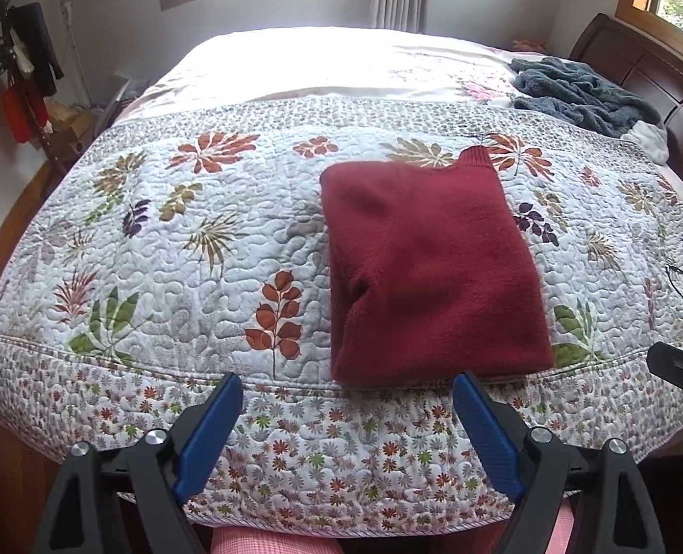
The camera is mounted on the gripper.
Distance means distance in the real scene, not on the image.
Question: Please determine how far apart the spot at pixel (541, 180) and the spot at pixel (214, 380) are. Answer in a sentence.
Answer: My estimate is 22.6 inches.

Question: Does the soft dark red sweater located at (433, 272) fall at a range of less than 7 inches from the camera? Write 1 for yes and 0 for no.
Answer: 0

